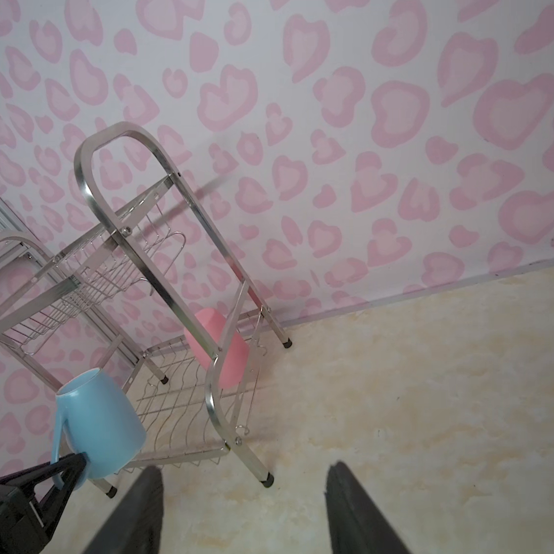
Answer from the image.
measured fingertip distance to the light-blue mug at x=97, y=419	35 cm
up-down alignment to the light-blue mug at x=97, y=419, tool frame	21 cm down
